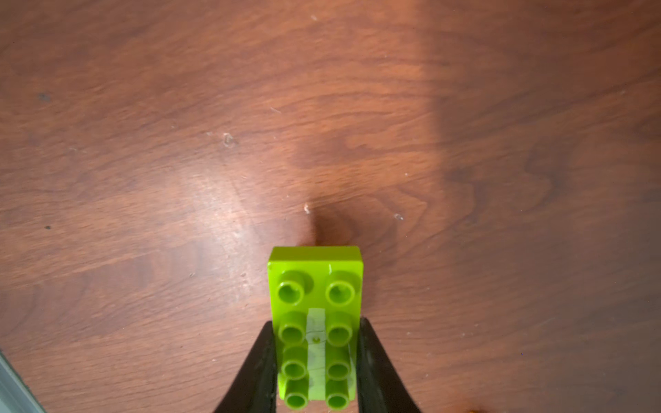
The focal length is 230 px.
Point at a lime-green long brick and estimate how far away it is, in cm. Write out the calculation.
Pixel: (314, 272)
Endpoints: (272, 328), (358, 328)
Size in pixels = 358 - 272 = 86 px
Physical size ~ 3.1 cm
Distance = focal length * physical size / size in pixels = 230 * 3.1 / 86 = 8.3 cm
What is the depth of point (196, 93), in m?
0.094
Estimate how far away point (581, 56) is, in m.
0.091
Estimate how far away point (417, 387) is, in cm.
13.9
